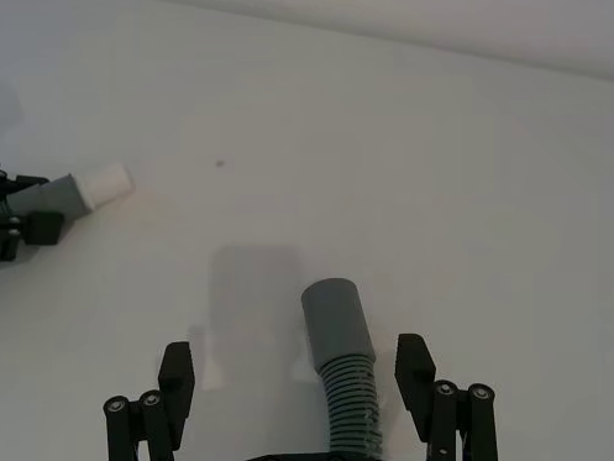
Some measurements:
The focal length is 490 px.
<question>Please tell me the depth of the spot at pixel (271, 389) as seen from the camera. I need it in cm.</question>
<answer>22.7</answer>
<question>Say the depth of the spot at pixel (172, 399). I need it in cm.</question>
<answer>14.3</answer>
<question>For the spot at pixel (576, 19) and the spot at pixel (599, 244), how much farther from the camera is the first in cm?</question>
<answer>5.6</answer>
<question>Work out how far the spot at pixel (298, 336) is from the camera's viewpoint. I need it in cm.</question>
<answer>24.2</answer>
